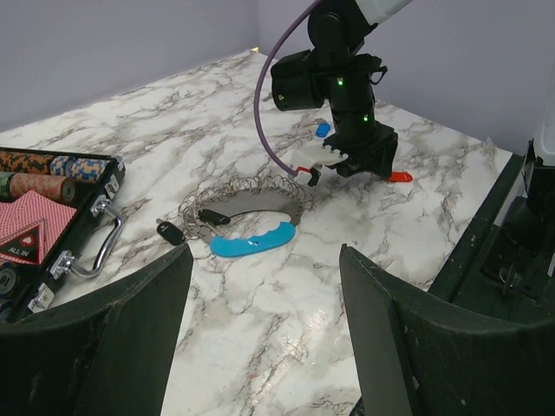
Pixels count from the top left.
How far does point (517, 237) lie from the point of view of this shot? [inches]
~18.1 inches
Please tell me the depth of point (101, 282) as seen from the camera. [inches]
~15.6 inches
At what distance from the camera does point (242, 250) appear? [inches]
~17.3 inches
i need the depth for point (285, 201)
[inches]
~20.2 inches
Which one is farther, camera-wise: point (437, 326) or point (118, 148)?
point (118, 148)
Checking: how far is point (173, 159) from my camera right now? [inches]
~22.5 inches
